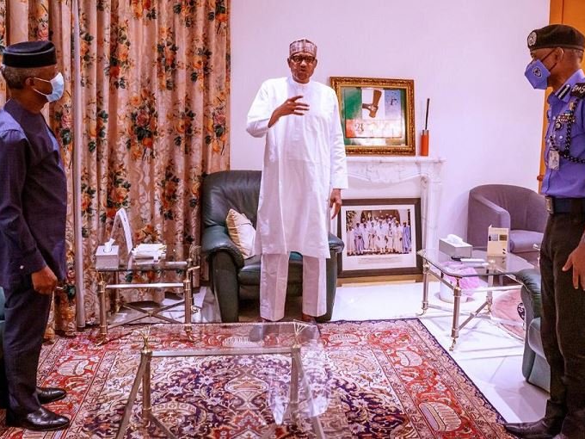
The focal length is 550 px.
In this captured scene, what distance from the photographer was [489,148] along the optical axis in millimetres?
4750

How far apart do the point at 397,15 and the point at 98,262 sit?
120 inches

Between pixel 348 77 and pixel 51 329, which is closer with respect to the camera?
pixel 51 329

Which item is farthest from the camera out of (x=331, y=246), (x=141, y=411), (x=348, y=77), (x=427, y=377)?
(x=348, y=77)

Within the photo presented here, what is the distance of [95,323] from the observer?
11.2 ft

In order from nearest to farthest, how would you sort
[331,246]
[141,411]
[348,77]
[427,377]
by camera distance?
1. [141,411]
2. [427,377]
3. [331,246]
4. [348,77]

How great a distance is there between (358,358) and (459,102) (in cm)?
266

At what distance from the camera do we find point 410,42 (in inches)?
177

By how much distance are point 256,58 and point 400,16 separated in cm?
123

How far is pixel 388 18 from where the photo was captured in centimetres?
444

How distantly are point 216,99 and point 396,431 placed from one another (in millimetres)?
2746

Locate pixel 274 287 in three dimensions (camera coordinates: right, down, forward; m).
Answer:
(-0.10, 0.38, 3.12)

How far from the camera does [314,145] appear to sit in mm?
3006

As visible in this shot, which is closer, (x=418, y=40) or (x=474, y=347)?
(x=474, y=347)

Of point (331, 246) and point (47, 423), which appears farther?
point (331, 246)

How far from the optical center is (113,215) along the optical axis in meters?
3.68

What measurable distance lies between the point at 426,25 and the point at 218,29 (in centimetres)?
172

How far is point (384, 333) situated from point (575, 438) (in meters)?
1.40

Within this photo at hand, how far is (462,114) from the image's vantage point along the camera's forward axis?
466 cm

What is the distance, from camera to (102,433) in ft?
6.53

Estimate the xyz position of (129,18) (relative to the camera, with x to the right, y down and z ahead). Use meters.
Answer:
(-1.06, -1.31, 3.61)

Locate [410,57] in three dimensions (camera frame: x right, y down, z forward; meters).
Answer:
(0.98, -1.34, 4.51)

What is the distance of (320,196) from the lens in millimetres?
3046
